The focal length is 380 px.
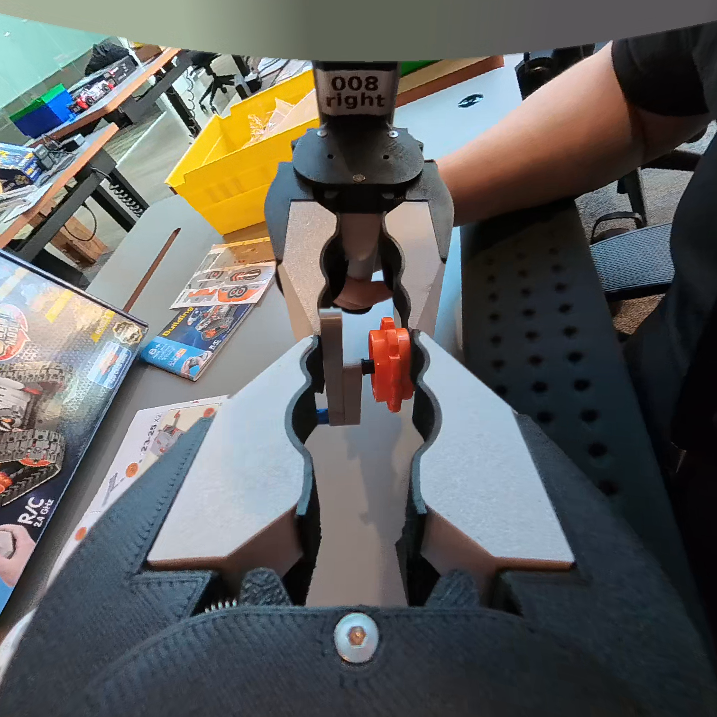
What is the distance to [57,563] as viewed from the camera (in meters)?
0.329

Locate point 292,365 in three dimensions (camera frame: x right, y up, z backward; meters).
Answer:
(-0.019, -0.002, -0.114)

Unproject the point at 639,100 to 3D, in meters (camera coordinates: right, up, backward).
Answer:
(0.197, 0.180, -0.268)

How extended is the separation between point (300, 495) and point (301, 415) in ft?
0.098

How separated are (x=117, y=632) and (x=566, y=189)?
0.373 m

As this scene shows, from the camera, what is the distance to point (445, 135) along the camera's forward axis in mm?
525

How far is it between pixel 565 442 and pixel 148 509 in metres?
0.212

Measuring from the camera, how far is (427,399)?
9.9cm

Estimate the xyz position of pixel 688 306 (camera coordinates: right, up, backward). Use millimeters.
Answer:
(189, 30, -214)

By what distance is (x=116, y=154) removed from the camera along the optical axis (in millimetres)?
4936

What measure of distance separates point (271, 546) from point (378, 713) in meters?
0.032

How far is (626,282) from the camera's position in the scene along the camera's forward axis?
1.281 ft

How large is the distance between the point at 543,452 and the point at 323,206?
0.166 meters

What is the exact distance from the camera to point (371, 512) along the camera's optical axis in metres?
0.255

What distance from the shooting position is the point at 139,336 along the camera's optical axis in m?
0.470

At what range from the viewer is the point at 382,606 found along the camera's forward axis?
0.218 meters

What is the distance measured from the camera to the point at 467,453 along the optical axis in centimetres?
8.1

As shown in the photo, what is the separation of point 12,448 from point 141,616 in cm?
40.5
